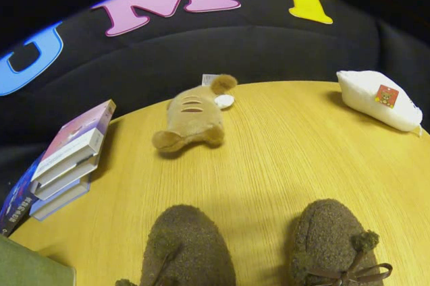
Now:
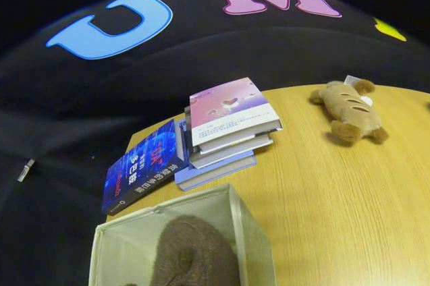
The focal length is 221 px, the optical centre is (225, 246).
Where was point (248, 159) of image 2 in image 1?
[78, 188]
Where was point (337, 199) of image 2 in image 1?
[138, 221]
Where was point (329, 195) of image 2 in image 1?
[131, 218]
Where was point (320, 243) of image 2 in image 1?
[111, 272]
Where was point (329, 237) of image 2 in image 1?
[119, 265]
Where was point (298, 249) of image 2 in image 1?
[93, 277]
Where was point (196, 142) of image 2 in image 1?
[33, 177]
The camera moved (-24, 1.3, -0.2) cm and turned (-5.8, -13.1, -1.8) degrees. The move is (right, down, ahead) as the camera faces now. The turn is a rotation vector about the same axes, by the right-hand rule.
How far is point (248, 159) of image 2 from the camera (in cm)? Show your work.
Same point in image 1: (78, 188)
Lens distortion: too large to triangulate
Depth ≈ 38.8 cm
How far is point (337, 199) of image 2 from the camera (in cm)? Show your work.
Same point in image 1: (138, 221)
Lens distortion: too large to triangulate
Depth ≈ 32.6 cm
